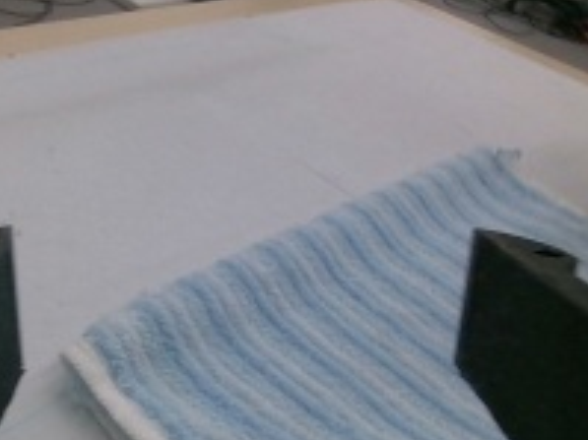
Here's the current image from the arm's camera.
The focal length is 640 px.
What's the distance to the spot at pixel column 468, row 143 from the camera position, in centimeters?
about 40.3 centimeters

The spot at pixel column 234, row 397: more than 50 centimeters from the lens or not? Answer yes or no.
no

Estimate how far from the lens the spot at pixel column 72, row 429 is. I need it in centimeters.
about 17.1 centimeters

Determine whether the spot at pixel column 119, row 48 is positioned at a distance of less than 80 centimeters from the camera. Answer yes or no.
yes

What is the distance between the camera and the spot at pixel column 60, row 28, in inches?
about 15.1 inches

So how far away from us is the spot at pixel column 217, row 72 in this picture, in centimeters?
about 39.2 centimeters

